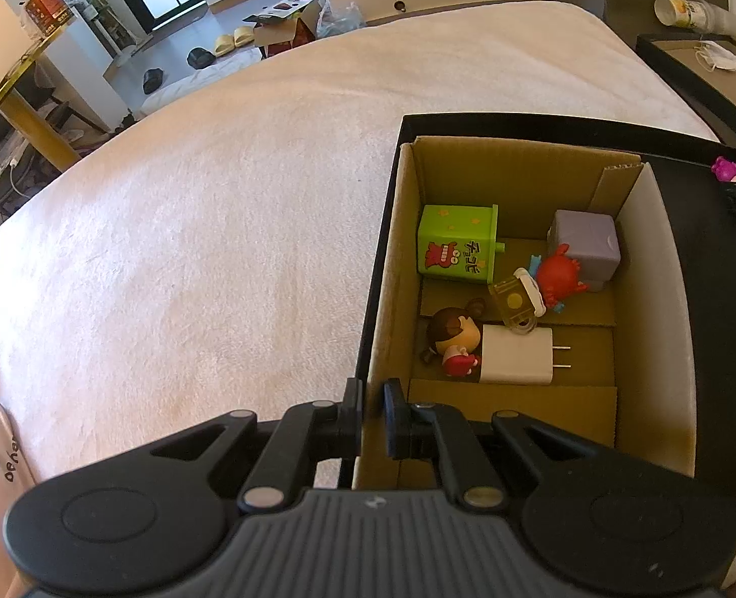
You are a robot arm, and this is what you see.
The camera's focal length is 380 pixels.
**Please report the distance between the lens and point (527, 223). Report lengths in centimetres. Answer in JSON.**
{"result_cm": 23.9}

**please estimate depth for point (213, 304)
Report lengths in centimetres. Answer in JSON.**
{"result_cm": 31.2}

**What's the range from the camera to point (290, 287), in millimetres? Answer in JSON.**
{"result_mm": 301}

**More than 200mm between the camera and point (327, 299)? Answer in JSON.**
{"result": true}

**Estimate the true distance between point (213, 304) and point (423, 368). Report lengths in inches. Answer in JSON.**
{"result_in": 7.6}

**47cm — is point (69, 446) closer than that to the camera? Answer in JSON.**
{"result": true}

